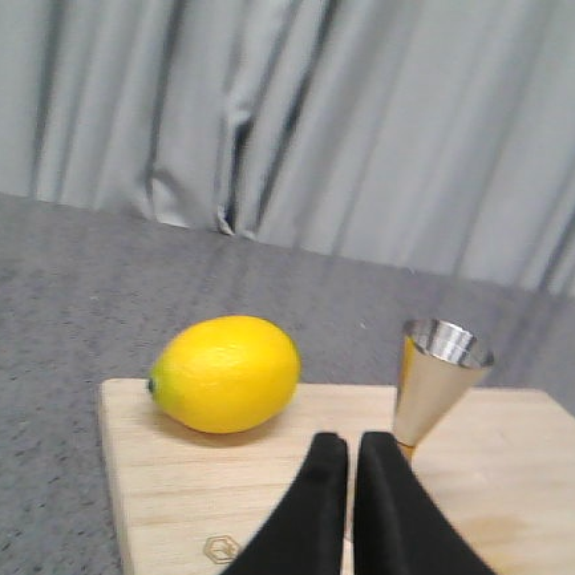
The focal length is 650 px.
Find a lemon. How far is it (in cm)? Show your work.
Position in the image: (226, 375)
Endpoints: (150, 374), (298, 374)
Apparent size = 298 − 150 = 148 px
Real size ≈ 8.1 cm
Distance = focal length × real size ÷ apparent size = 650 × 8.1 ÷ 148 = 35.6 cm
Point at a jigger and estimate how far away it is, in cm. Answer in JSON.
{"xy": [429, 355], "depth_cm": 29.6}
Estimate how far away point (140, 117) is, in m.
0.645
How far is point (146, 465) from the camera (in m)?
0.338
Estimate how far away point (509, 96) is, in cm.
80.4
